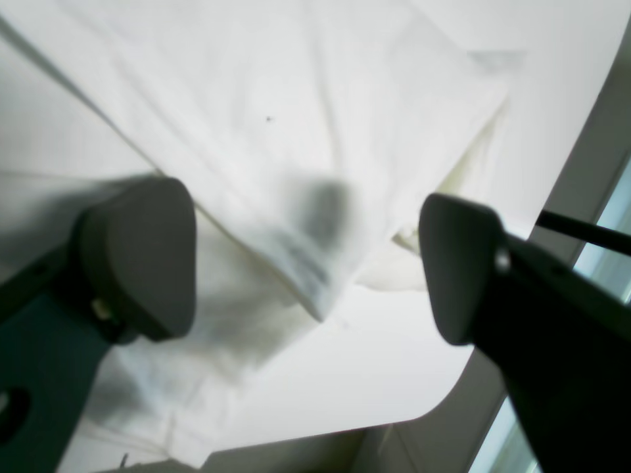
How far into the scene is the spot at pixel [420, 335], counting from the camera?
A. 24.2 centimeters
B. 15.3 centimeters
C. 9.6 centimeters
-> A.
Less than 10 centimeters between the lens and the spot at pixel [413, 236]?
A. Yes
B. No
-> B.
Less than 30 centimeters between the lens and the spot at pixel [98, 450]?
A. No
B. Yes
-> B.
Estimate the camera's range to the spot at pixel [330, 196].
A. 14.5 centimeters
B. 23.9 centimeters
-> A.
Estimate how far from the lens the spot at pixel [231, 255] is.
A. 28.4 centimeters
B. 13.7 centimeters
C. 6.6 centimeters
D. 3.2 centimeters
-> B.
